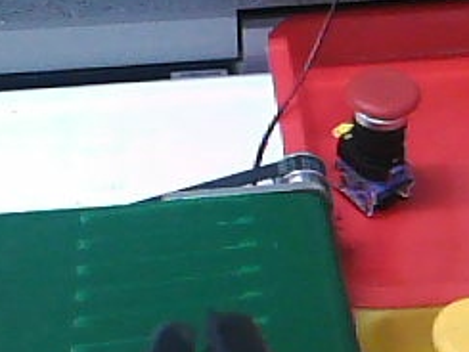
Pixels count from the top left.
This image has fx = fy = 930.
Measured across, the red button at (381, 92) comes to 0.036 m.
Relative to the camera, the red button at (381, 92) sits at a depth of 0.479 m.
